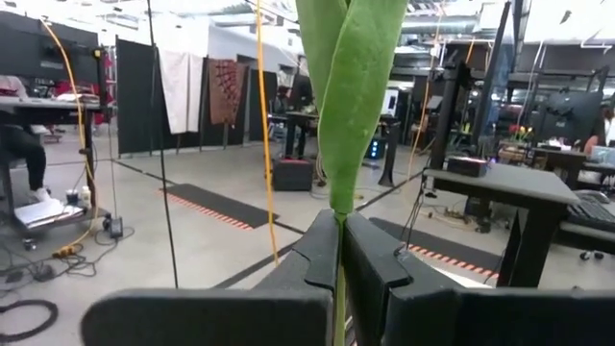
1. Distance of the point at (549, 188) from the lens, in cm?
It's about 102.8 cm away.
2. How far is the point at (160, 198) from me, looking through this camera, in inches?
132.4 in from the camera.
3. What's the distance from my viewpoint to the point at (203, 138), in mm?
I'd say 5771 mm.
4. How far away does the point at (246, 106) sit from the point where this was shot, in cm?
About 628.8 cm from the camera.
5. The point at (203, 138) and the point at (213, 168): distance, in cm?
They're about 123.2 cm apart.
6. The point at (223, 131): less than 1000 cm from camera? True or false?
True
